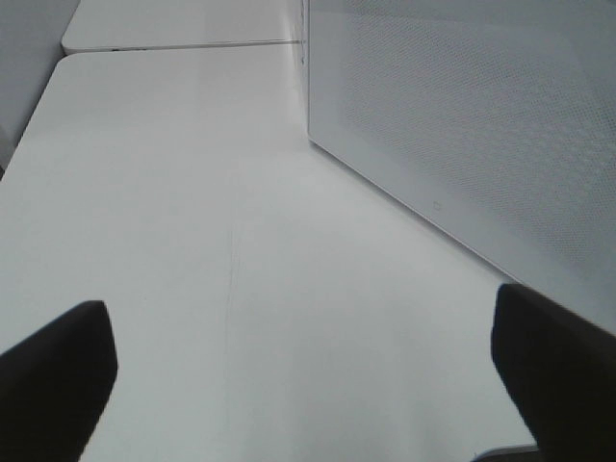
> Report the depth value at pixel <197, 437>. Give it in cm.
34.4cm
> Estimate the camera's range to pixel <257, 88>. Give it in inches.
24.7in
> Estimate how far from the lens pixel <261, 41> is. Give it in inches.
27.6in
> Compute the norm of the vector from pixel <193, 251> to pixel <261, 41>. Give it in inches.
15.0in
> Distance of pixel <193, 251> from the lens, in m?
0.453m
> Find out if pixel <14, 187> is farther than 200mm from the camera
Yes
